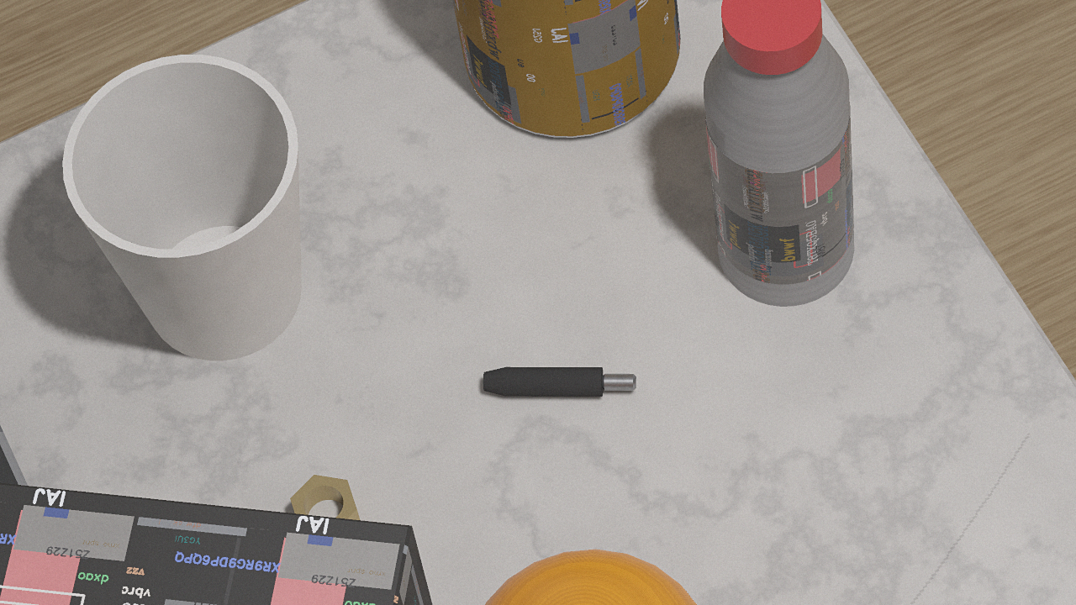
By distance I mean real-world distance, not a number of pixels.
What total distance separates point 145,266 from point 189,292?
0.071 ft

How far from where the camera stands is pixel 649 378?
1285 millimetres

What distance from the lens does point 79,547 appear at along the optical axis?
939 mm

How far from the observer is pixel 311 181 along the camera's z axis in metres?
1.333

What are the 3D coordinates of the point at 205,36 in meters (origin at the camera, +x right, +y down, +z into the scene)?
(-0.176, -0.141, 2.090)

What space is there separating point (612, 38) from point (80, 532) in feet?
1.287

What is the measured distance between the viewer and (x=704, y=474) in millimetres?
1267

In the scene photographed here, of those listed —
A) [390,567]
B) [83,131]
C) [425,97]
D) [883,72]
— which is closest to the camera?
[390,567]

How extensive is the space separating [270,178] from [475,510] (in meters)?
0.128

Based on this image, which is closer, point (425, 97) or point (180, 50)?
point (425, 97)

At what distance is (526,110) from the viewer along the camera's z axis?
1318 mm

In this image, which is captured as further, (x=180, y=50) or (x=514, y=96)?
(x=180, y=50)

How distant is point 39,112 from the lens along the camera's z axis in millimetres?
2076

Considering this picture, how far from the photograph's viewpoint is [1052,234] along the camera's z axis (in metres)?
1.988

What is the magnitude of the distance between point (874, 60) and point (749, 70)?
2.853 feet

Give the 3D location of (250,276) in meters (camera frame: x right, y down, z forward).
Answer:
(-0.091, -0.008, 1.250)

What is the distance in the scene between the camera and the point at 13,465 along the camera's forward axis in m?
1.246

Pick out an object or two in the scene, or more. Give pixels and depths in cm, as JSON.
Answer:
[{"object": "bottle", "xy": [780, 152], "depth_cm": 120.9}, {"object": "cup", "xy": [192, 188], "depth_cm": 130.5}]
